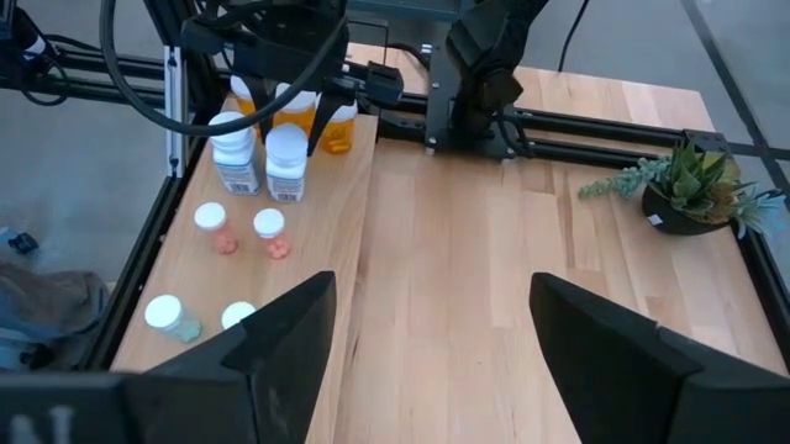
Please report the left/right offset of the white cap at (269, 220) from the gripper.
A. right by 12.3 cm B. left by 12.3 cm
B.
Please report the left/right offset of the white bottle at (286, 137) from the gripper.
A. left by 11.2 cm B. right by 11.2 cm
A.
how far do the fingers have to go forward to get to the white cap at (269, 220)
A. 38.2 cm B. 23.8 cm
B.
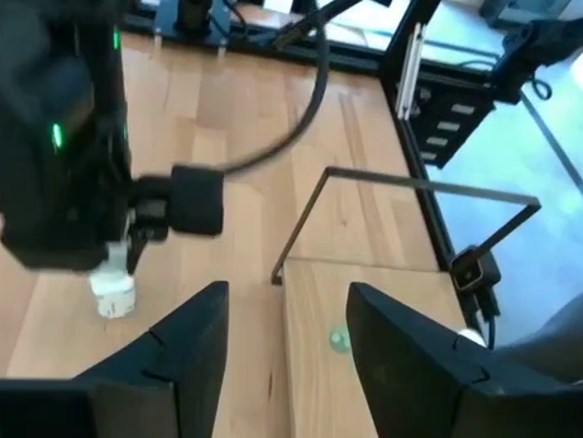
Please report the left/right offset of the small white bottle at (110, 279) from the gripper.
A. right by 13.3 cm B. left by 13.3 cm
B.
how far do the fingers have to go forward to get to the small white bottle at (110, 279)
A. 31.6 cm B. 45.8 cm C. 21.9 cm
C.
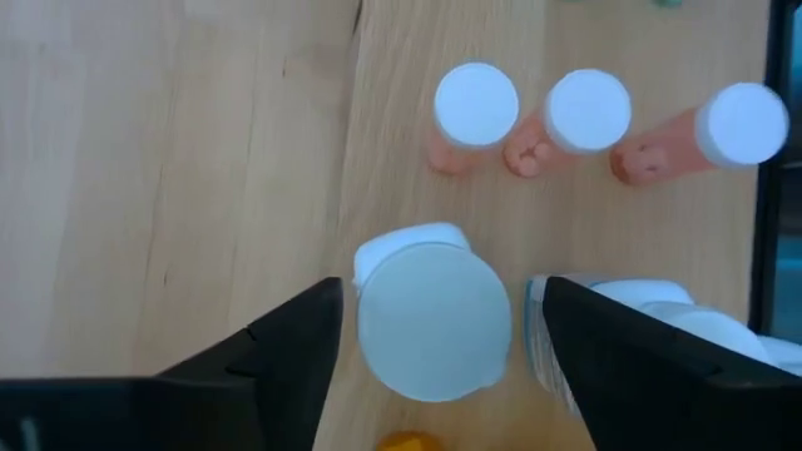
Please report the left/right offset of the small pale medicine bottle at (578, 125) from the gripper.
A. right by 4.4 cm B. left by 4.4 cm
A.
how far do the fingers have to go forward to get to the small pale medicine bottle at (578, 125)
A. 3.4 cm B. 1.7 cm
A.
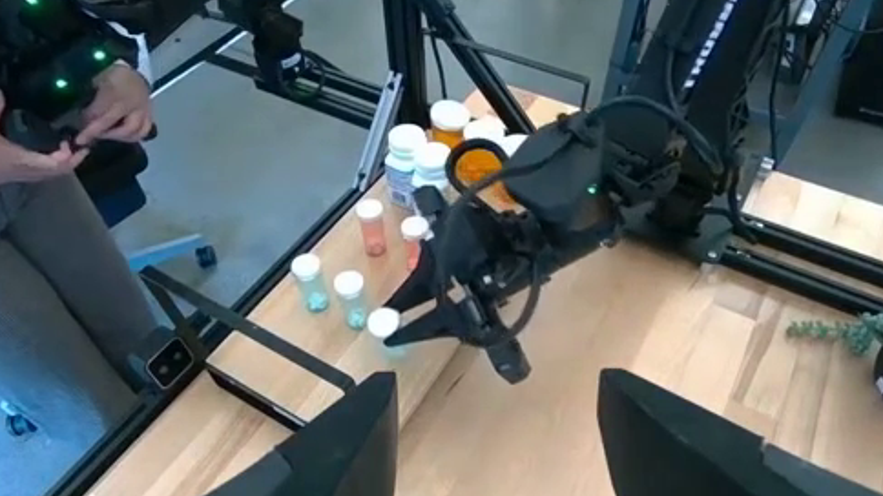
Please report the left/right offset of the small pale medicine bottle at (347, 283) from the gripper.
A. right by 10.3 cm B. left by 10.3 cm
B.
how far do the fingers have to go forward to get to the small pale medicine bottle at (347, 283)
A. 40.9 cm B. 5.6 cm C. 10.9 cm D. 21.1 cm
A.
